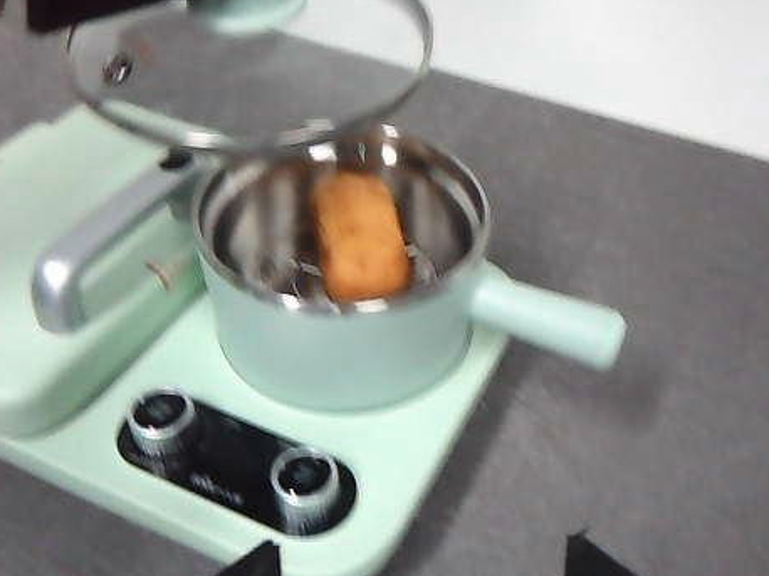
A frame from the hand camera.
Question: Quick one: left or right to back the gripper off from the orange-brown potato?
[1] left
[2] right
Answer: [2] right

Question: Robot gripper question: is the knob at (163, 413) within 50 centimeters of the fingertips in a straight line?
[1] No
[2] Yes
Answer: [2] Yes

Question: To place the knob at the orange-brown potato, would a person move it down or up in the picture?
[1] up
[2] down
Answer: [1] up

